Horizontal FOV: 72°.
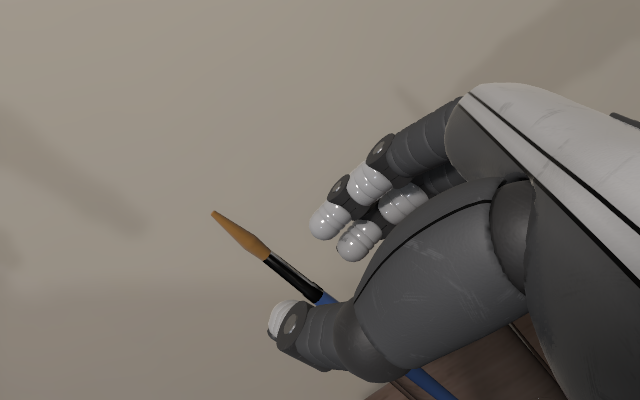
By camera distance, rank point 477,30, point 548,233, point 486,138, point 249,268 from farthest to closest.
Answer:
1. point 249,268
2. point 477,30
3. point 486,138
4. point 548,233

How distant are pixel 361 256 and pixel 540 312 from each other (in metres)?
0.122

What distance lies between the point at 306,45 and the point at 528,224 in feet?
0.737

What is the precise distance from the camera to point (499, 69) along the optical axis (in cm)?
28.6

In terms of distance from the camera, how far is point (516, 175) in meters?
0.087

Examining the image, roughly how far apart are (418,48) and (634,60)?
5.76 inches

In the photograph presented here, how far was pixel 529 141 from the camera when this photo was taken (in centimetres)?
8.8

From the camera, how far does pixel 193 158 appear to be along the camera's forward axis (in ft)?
0.966

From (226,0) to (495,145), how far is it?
21.5 cm

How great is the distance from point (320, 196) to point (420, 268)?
22.6cm

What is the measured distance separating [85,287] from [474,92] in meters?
0.312

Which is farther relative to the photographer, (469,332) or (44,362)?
(44,362)

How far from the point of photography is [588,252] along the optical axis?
0.200 ft

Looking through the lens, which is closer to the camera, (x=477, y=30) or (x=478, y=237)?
(x=478, y=237)

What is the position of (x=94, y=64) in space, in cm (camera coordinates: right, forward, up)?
(-13.7, 26.7, 8.3)

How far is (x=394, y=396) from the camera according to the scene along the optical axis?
363 millimetres

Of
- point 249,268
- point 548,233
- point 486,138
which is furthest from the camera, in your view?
point 249,268

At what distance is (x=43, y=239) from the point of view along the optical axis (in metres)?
0.309

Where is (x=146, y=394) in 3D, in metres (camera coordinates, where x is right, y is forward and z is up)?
(-0.146, 0.370, -0.164)

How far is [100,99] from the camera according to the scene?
0.275 metres

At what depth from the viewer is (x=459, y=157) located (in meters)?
0.112

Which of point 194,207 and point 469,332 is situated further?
point 194,207

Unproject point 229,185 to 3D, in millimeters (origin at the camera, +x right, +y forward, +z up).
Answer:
(-63, 303, 10)
